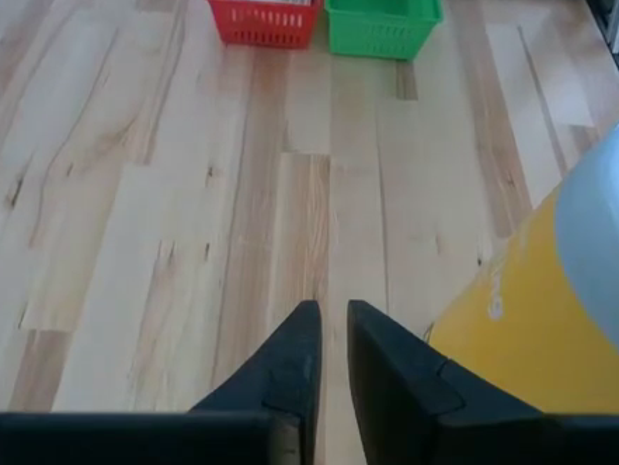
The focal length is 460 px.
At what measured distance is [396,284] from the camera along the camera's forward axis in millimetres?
349

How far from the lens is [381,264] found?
0.36 m

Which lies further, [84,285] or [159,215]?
[159,215]

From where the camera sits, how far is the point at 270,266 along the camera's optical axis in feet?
1.14

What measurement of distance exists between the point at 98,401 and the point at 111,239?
121mm

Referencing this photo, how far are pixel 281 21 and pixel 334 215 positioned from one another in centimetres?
21.0

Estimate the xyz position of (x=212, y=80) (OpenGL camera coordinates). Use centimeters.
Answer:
(-9.6, 14.9, -44.7)

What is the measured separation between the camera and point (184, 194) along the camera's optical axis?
14.75 inches

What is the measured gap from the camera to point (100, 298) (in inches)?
12.70

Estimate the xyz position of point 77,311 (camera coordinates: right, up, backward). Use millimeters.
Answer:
(-165, -56, -316)

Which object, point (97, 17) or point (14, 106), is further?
point (97, 17)

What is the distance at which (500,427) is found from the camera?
0.04 metres

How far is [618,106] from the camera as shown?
479mm

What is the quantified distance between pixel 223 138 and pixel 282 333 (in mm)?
350

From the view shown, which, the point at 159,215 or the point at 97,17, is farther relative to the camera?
the point at 97,17

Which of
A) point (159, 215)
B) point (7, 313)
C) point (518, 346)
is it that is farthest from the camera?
point (159, 215)

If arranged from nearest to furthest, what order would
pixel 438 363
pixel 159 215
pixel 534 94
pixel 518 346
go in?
pixel 438 363, pixel 518 346, pixel 159 215, pixel 534 94

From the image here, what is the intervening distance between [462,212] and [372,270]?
10.0 centimetres

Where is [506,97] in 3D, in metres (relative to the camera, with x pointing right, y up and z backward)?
(0.200, 0.138, -0.470)

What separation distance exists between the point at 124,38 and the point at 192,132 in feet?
0.50

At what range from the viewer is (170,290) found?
0.33 meters

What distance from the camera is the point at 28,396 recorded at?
0.932 ft

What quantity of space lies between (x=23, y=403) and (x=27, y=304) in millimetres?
70
